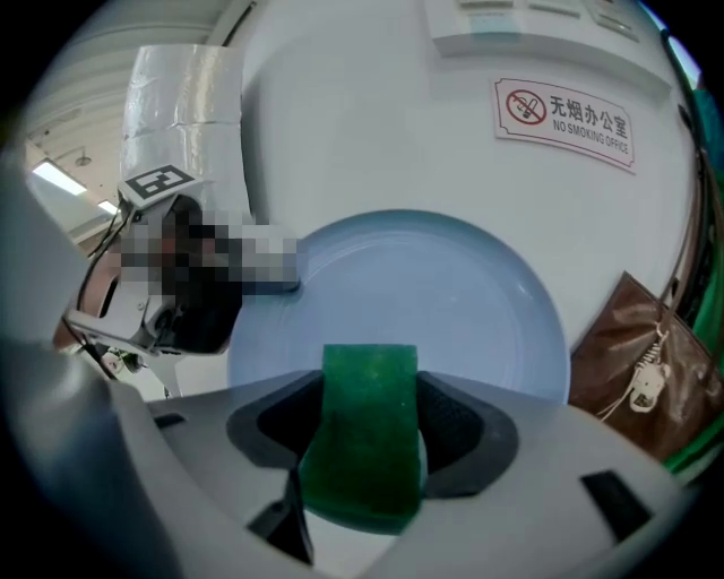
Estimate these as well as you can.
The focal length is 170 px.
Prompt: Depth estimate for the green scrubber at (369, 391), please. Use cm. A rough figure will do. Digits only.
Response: 8

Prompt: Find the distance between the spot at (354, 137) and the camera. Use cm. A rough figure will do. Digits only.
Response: 28

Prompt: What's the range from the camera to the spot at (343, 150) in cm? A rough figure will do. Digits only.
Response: 31

